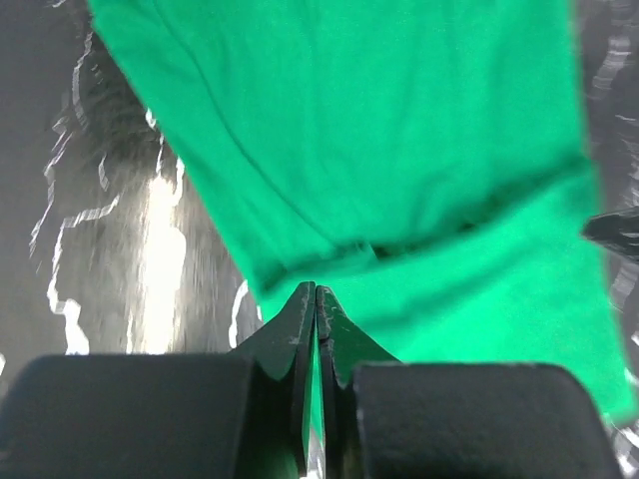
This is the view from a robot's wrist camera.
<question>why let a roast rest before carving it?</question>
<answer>Resting lets the juices settle back through the meat, so less runs out when you cut it.</answer>
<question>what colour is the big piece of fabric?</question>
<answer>Bright green</answer>
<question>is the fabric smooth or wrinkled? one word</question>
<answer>Wrinkled</answer>
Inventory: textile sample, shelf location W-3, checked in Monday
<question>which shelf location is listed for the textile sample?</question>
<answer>The textile sample is listed at shelf location W-3.</answer>
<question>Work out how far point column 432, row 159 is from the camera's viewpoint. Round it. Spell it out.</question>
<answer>nine inches</answer>
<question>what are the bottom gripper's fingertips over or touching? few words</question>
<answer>A piece of cloth</answer>
